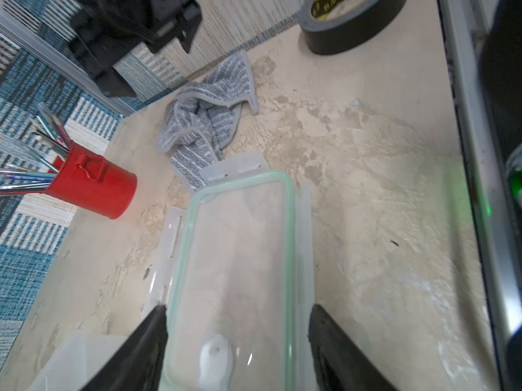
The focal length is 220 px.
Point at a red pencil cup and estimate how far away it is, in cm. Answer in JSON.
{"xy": [91, 182], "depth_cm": 35.1}
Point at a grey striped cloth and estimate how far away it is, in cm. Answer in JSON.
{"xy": [202, 116], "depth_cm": 33.0}
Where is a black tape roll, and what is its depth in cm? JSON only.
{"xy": [339, 34], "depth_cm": 22.7}
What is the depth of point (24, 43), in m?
0.507
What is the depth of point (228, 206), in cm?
24.6
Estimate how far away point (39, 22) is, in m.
0.472
